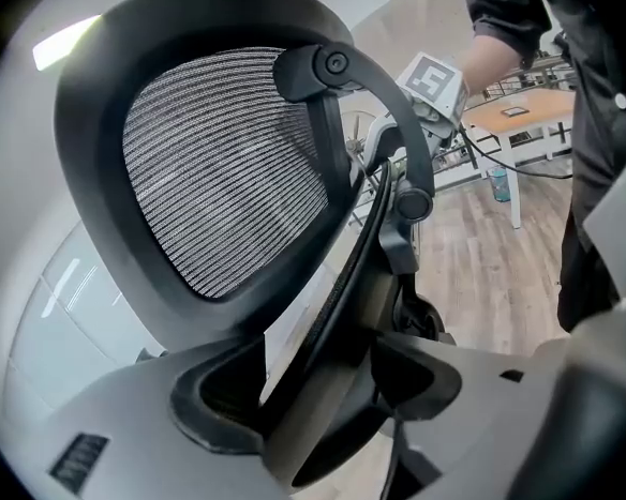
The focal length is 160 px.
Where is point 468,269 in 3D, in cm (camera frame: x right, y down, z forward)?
(100.0, 11.9, 77.8)

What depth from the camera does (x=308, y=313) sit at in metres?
1.663

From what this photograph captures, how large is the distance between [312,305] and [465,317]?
1384mm

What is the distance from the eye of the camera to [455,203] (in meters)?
1.226

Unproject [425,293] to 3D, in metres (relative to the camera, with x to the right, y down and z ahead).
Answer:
(0.742, 0.292, 0.914)

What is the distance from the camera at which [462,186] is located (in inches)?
50.46

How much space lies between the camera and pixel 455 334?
0.616 m

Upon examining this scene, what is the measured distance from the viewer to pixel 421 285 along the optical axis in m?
0.976

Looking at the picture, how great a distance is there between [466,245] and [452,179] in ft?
3.391

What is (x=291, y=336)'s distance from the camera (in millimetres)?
1582

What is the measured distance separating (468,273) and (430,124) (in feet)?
3.512

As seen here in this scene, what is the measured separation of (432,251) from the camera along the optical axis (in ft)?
3.605

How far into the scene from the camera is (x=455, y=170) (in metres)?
1.426

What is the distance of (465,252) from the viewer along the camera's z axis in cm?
86.8

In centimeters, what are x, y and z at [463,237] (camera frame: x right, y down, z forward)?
(114.9, -10.8, 95.3)
